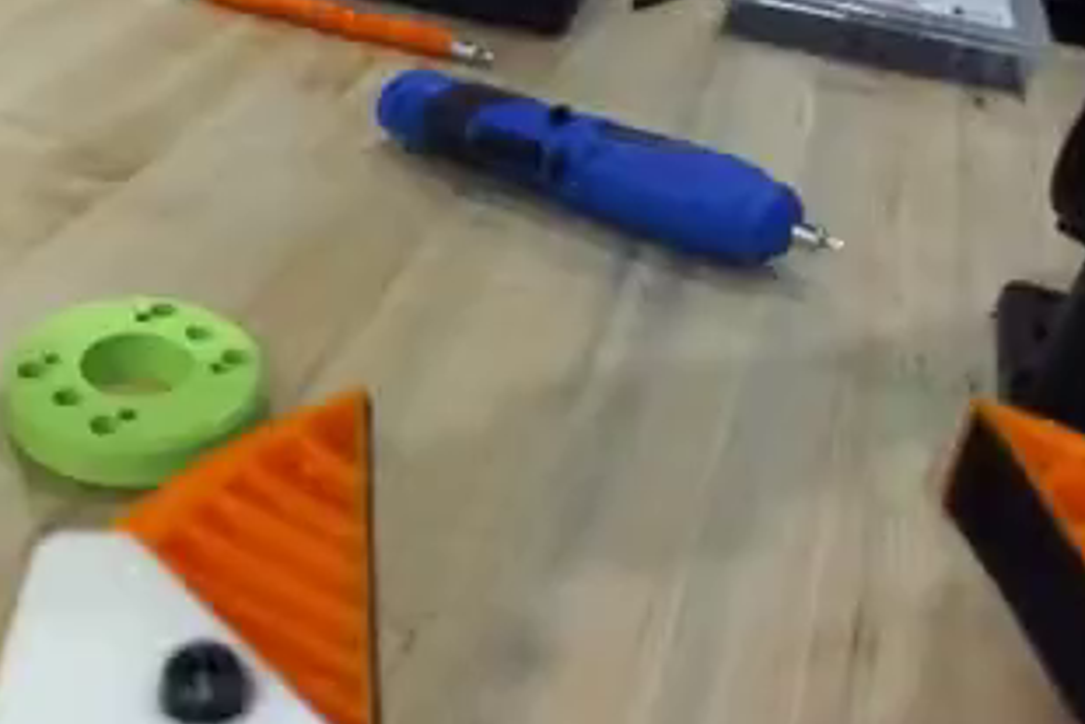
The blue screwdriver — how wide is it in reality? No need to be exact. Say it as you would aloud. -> Five centimetres.
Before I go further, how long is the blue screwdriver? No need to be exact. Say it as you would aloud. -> Twenty-two centimetres.
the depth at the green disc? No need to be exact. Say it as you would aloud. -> Forty-four centimetres.
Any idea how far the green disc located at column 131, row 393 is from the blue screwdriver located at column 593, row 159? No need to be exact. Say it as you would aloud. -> Twenty-four centimetres.
